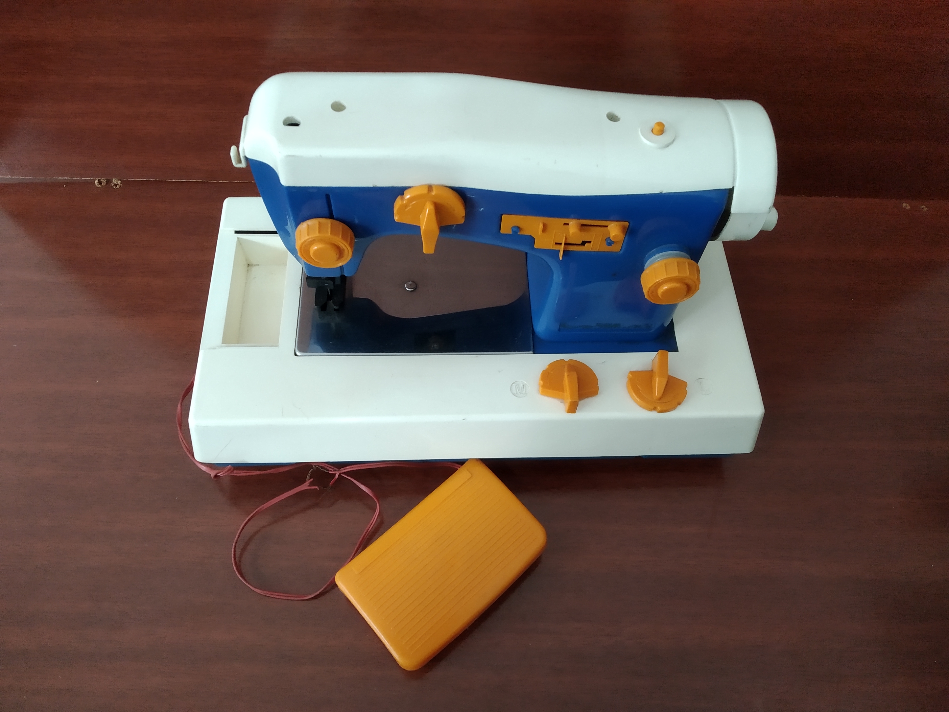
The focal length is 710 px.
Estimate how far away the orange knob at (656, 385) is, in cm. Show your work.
Edges: (626, 386), (668, 356)
Actual size ≈ 2.6 cm
Apparent size = √((668 - 626)² + (386 - 356)²) = 52 px
Depth = focal length × actual size / apparent size = 710 × 2.6 / 52 = 35.5 cm
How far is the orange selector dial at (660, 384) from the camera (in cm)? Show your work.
Edges: (626, 387), (668, 357)
Actual size ≈ 2.6 cm
Apparent size = √((668 - 626)² + (387 - 357)²) = 52 px
Depth = focal length × actual size / apparent size = 710 × 2.6 / 52 = 35.5 cm
